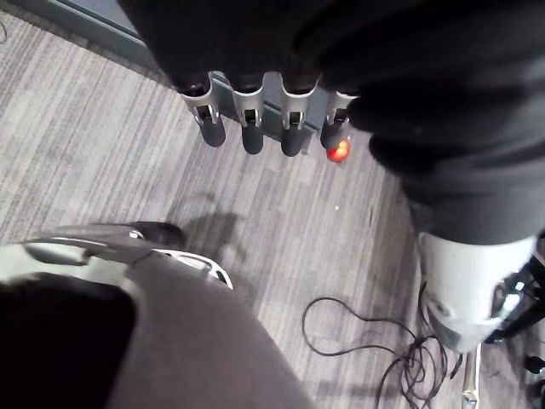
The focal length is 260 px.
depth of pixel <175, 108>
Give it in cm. 57.6 cm
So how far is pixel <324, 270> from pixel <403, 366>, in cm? 38.1 cm
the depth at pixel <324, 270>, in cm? 67.6 cm
